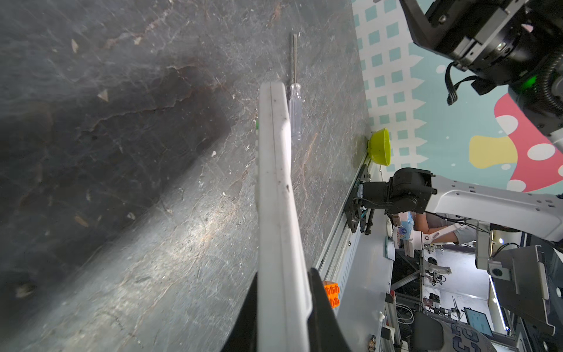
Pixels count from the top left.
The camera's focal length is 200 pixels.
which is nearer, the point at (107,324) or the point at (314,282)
Between the point at (107,324) and the point at (314,282), the lens is nearest to the point at (314,282).

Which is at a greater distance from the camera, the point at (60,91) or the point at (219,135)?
Between the point at (60,91) and the point at (219,135), the one lying at greater depth is the point at (219,135).

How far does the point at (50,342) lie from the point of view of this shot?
The point at (50,342) lies at roughly 9.4 cm from the camera.

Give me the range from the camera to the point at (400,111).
Along the camera's viewing axis, the point at (400,111) is 65.0 cm out.

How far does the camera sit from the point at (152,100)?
The image puts the point at (152,100) at a depth of 13.3 cm.

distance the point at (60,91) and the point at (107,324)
Taking depth into account, the point at (60,91) and the point at (107,324) are 11.9 cm apart.

